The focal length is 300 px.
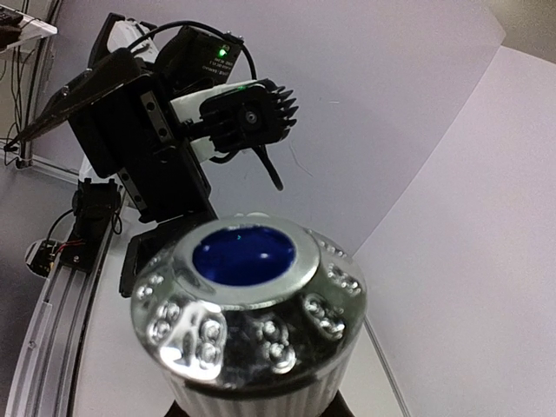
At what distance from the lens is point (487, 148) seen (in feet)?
2.228

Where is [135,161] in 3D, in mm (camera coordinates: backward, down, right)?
(-192, -33, -94)

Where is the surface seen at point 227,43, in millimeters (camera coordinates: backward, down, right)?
(-225, -140, -37)

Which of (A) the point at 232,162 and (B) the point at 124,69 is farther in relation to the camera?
(A) the point at 232,162

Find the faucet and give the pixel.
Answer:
[247,304]

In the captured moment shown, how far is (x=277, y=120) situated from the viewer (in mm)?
156

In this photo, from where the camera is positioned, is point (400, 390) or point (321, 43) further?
point (400, 390)

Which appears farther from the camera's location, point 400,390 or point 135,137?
point 400,390

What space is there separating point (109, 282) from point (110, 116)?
1.498 ft

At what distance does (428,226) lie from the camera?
79.8 cm

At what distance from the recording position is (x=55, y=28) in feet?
1.357

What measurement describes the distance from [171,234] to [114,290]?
425mm

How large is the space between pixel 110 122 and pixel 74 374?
409 mm

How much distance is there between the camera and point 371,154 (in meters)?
0.817

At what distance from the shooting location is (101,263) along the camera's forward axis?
0.544 m

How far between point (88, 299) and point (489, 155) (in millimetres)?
1012

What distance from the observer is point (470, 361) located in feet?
1.753

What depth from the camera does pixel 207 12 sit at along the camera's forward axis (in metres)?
0.526
